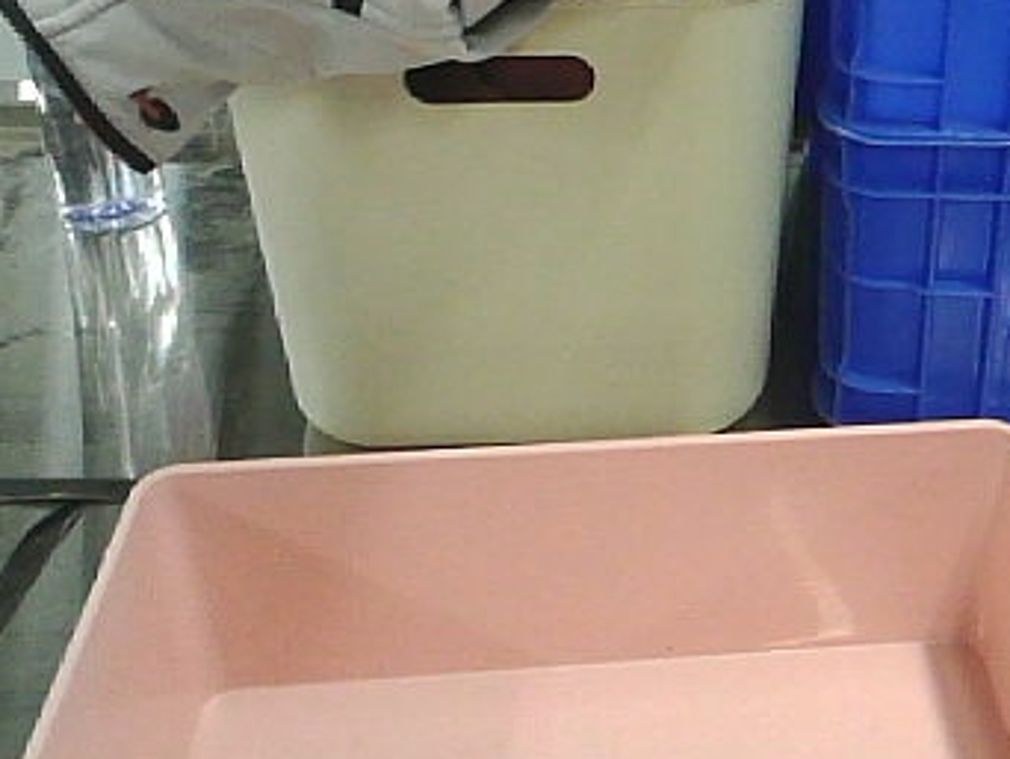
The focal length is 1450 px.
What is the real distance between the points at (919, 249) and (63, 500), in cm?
40.5
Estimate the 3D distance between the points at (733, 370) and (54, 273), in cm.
42.9
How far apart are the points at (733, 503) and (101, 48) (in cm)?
27.6
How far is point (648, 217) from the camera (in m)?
0.625
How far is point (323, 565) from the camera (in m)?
0.541
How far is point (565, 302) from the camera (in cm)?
64.3
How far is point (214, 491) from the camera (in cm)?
52.6
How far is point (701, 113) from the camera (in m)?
0.603
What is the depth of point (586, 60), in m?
0.591
